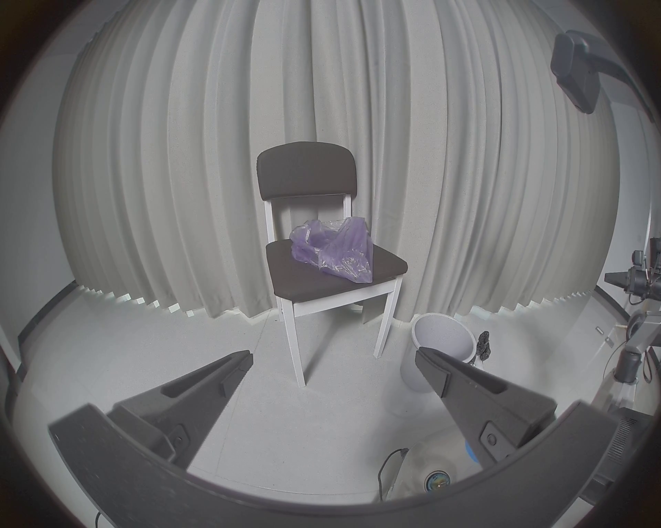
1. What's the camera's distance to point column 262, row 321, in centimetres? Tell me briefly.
Along the camera's viewing axis, point column 262, row 321 is 86.3 centimetres out.
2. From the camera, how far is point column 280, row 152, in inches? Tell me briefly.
The z-distance from the camera to point column 280, row 152 is 21.9 inches.
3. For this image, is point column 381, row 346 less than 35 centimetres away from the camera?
No
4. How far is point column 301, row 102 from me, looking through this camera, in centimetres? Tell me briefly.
Point column 301, row 102 is at a depth of 53.4 centimetres.
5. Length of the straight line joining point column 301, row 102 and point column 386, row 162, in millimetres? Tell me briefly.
The straight-line distance between point column 301, row 102 and point column 386, row 162 is 408 millimetres.
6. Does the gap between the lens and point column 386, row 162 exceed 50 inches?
No
